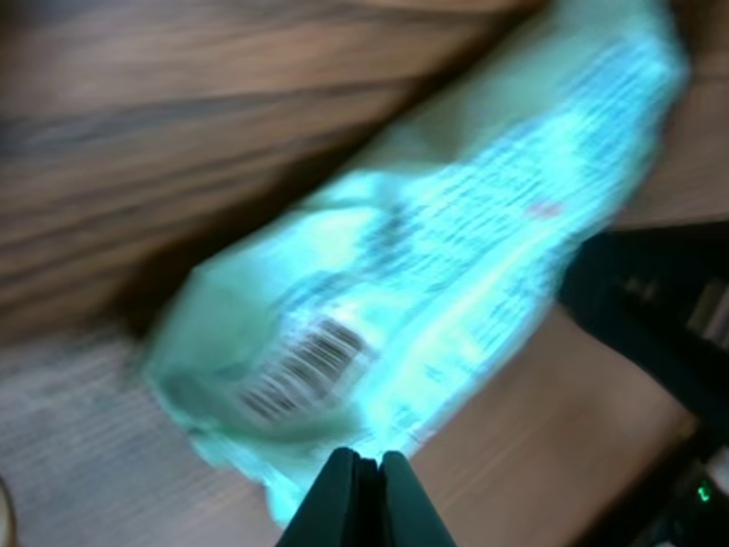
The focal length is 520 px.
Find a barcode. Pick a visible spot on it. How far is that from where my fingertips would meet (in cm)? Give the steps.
Where the fingertips would meet: pixel (362, 474), depth ≈ 9.5 cm
Barcode: pixel (299, 382), depth ≈ 9.1 cm
Forward = object depth - fingertip depth = 9.1 - 9.5 = -0.4 cm
Right of the fingertips ≈ -1.1 cm
Down from the fingertips ≈ -1.7 cm
Distance = √(forward² + right² + down²) = √((-0.4)² + (-1.1)² + (-1.7)²) = 2.1 cm
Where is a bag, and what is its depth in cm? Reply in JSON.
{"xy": [342, 326], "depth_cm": 9.1}
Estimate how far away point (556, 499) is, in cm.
29.6
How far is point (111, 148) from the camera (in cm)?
7.5
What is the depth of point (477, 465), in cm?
20.7
